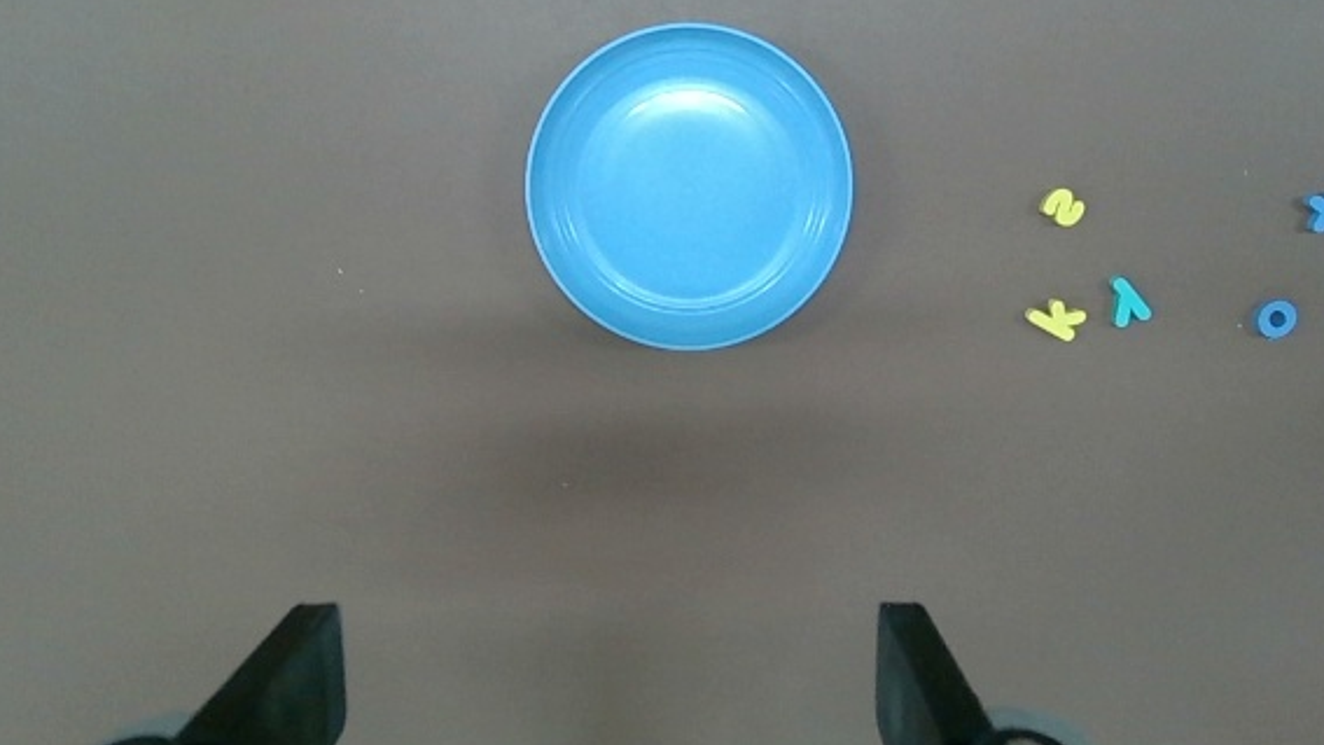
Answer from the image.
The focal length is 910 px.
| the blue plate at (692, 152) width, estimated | 20 centimeters |
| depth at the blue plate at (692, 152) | 56 centimeters |
